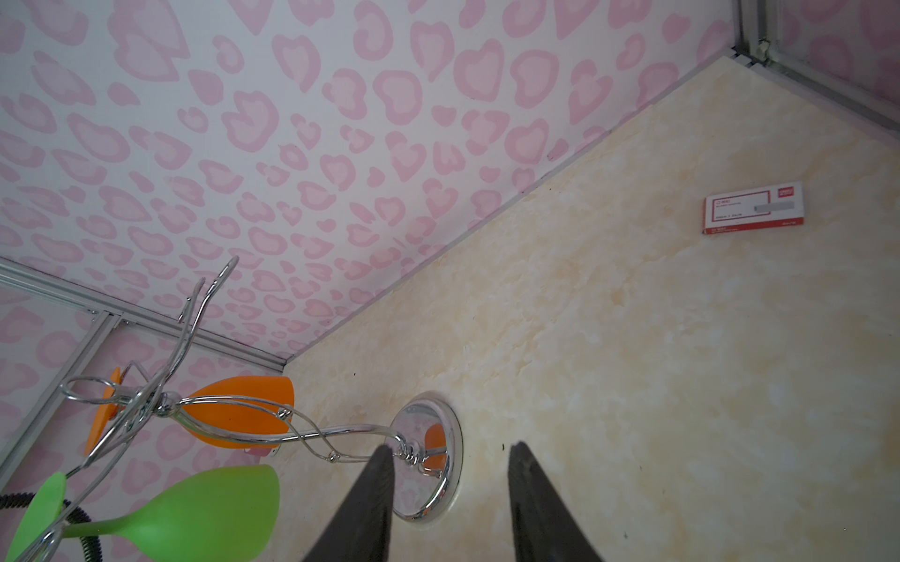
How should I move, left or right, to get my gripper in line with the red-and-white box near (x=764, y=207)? right
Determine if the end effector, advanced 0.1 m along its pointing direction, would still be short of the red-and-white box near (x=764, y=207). yes
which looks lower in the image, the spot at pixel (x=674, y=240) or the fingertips the fingertips
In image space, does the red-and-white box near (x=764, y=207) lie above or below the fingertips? above
